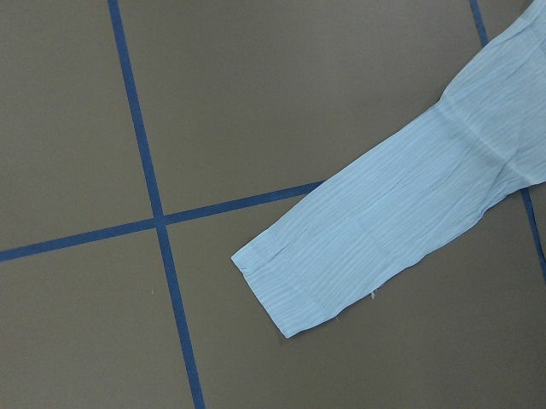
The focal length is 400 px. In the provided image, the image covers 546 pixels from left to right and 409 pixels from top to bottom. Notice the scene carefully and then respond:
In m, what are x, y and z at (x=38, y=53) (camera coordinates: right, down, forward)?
(-0.235, -0.154, 0.395)

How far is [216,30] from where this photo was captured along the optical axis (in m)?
0.42

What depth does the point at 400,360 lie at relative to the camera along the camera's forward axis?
412 mm

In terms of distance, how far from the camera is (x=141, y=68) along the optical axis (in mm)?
406

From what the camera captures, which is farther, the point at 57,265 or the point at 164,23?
the point at 164,23

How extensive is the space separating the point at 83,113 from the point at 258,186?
7.45 inches

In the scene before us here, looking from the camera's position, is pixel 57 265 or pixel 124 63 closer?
pixel 57 265

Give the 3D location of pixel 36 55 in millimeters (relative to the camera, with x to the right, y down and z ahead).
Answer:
(-237, -151, 395)

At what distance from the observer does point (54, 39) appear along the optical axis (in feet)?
1.31

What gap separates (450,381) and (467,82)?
0.33 meters

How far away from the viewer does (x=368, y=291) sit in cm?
41.3

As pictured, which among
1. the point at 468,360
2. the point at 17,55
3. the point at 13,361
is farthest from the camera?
the point at 468,360

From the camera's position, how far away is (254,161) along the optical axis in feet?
1.35

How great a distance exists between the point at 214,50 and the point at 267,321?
11.27 inches

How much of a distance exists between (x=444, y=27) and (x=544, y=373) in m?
0.40

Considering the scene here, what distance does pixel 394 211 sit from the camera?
1.392 ft

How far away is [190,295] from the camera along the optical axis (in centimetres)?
39.2

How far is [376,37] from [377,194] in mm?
178

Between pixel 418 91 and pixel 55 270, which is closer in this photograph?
pixel 55 270

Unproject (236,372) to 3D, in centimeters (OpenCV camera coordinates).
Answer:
(-3.6, 16.4, 39.1)

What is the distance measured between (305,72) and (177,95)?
138mm

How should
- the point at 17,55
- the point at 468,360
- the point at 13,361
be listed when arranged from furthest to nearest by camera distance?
1. the point at 468,360
2. the point at 17,55
3. the point at 13,361

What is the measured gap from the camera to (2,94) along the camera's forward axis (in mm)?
387
